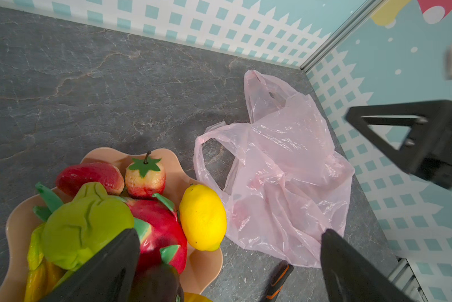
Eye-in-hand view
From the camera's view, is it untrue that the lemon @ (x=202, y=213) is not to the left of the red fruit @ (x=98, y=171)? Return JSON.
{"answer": "no"}
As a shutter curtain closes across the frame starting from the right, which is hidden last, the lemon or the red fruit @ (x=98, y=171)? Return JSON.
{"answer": "the red fruit"}
